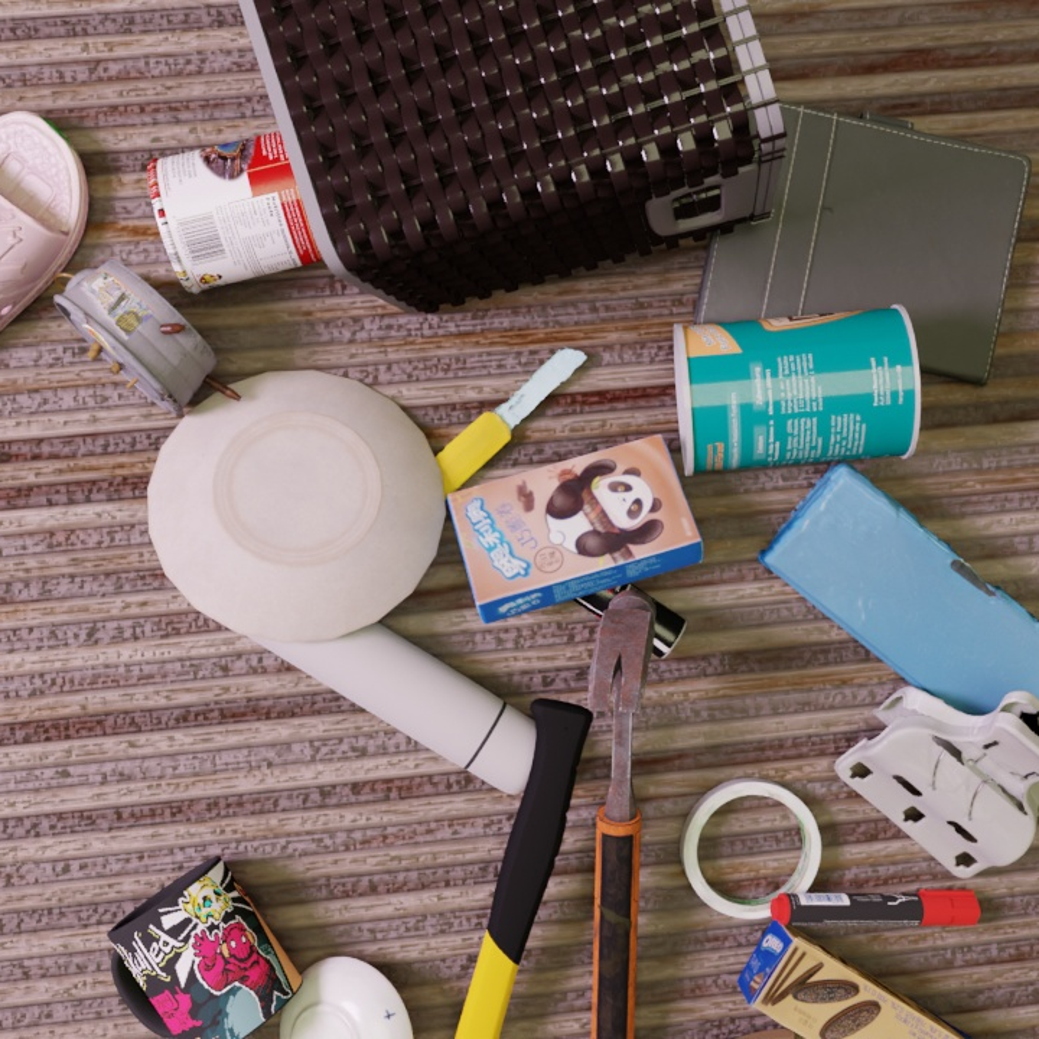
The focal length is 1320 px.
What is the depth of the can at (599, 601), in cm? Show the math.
Edge pixels: (579, 597), (668, 656)
True span parallel to the image plane ~ 7.2 cm
Apparent span = sqrt((668 - 579)**2 + (656 - 597)**2) = 107 px
Distance = focal length * true span / apparent span = 1320 * 7.2 / 107 = 88.8 cm
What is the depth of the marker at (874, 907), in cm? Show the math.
Edge pixels: (770, 907), (979, 907)
True span parallel to the image plane ~ 14.2 cm
Apparent span = 979 - 770 = 209 px
Distance = focal length * true span / apparent span = 1320 * 14.2 / 209 = 89.7 cm
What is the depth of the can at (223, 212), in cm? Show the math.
Edge pixels: (159, 231), (299, 196)
True span parallel to the image plane ~ 9.3 cm
Apparent span = sqrt((299 - 159)**2 + (231 - 196)**2) = 144 px
Distance = focal length * true span / apparent span = 1320 * 9.3 / 144 = 85.3 cm
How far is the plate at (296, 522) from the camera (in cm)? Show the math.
Edge pixels: (146, 505), (445, 505)
True span parallel to the image plane ~ 19.2 cm
Apparent span = 445 - 146 = 299 px
Distance = focal length * true span / apparent span = 1320 * 19.2 / 299 = 84.8 cm
